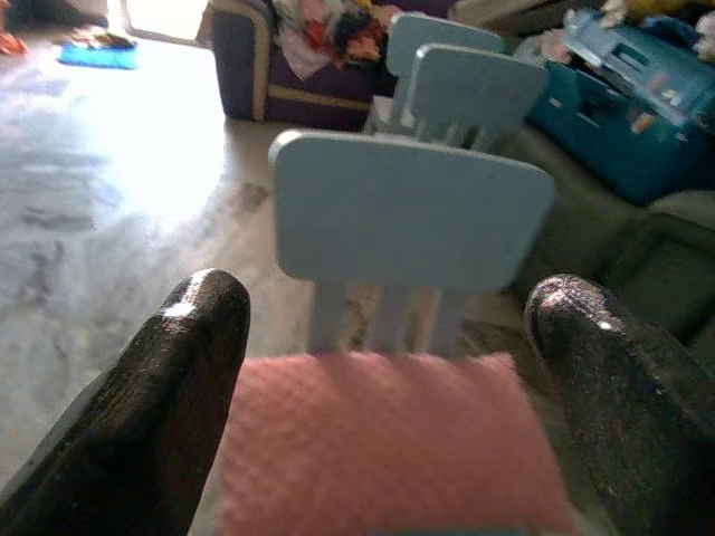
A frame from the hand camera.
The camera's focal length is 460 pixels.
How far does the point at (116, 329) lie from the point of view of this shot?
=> ~40.7 inches
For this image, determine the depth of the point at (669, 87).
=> ~37.6 inches
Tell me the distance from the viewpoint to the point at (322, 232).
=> ~22.1 inches
